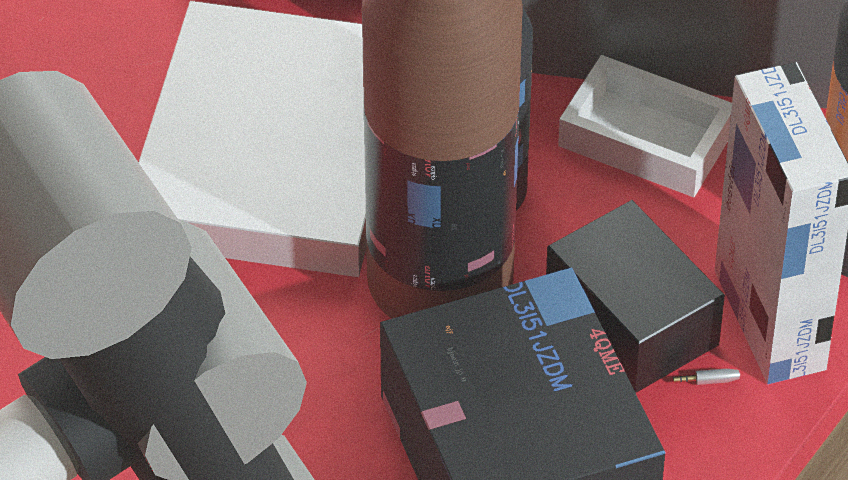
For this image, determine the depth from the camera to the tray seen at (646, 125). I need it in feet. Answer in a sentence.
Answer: Its depth is about 6.8 feet.
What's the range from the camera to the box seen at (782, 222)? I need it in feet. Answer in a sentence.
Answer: It's roughly 6.1 feet from the lens.
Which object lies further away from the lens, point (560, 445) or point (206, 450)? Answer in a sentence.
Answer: I think point (560, 445).
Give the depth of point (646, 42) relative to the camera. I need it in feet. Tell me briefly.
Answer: Depth: 6.8 feet.
